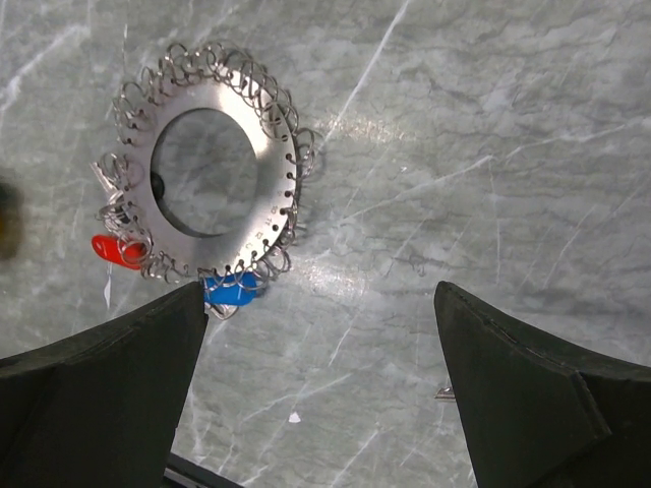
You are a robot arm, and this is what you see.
Would a rightward sideways sweep of the gripper, in the camera's view, be the direction that could clip the red key at (105, 244)? no
If the box drawn around the blue key at (227, 295) is expanded until it covers the red key at (105, 244) too, which vertical edge of the box stays where it was, the right or left one? right
